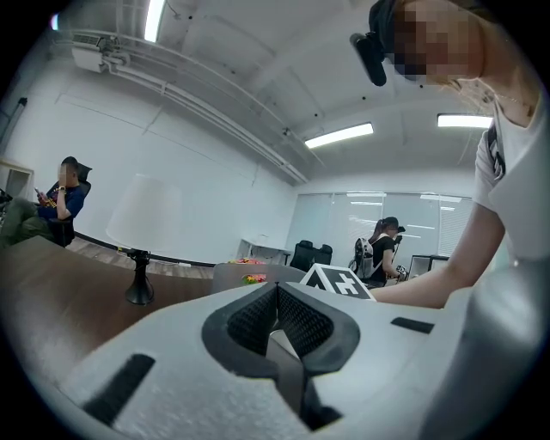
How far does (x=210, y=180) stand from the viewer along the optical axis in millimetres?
2342

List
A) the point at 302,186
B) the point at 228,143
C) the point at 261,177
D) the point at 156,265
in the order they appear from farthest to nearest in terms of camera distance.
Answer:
1. the point at 302,186
2. the point at 261,177
3. the point at 228,143
4. the point at 156,265

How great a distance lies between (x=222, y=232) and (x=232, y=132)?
6.594 feet

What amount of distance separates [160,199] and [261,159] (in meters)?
2.40

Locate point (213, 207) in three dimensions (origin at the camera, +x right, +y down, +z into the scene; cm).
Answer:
(-120.8, -23.1, 242.8)

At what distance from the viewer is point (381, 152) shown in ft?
7.14

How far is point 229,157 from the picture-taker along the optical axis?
100.12 inches

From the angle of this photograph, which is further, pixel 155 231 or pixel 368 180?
pixel 368 180

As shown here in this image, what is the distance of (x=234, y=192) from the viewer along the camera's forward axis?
2.68 m

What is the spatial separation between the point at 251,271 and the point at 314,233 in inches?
112.29

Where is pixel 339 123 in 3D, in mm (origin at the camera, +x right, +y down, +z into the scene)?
(1310, -1945, 2105)

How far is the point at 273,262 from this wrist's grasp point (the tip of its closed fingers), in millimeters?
3257

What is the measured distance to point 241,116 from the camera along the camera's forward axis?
236.9cm

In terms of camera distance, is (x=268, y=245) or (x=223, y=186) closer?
(x=223, y=186)

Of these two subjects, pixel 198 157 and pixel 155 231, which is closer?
pixel 155 231

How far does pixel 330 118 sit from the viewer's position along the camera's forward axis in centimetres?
210.8

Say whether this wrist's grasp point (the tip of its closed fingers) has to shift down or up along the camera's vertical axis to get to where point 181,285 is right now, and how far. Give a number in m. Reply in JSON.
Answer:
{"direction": "down", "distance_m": 0.224}

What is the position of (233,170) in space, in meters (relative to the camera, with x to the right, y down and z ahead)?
(-0.885, -1.051, 2.628)

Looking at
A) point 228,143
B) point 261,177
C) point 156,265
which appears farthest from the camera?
point 261,177

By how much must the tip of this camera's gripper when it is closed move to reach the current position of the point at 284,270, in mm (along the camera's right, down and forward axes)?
(23, 98, 257)

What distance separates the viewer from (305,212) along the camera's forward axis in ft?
10.88

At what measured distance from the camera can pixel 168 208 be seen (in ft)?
6.21

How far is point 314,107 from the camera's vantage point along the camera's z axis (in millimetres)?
2134

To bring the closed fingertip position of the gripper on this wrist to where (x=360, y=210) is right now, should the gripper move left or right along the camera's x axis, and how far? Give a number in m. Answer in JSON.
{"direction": "right", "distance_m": 1.734}

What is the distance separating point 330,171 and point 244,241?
2.77 meters

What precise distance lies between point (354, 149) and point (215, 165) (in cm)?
324.4

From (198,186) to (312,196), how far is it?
8.763ft
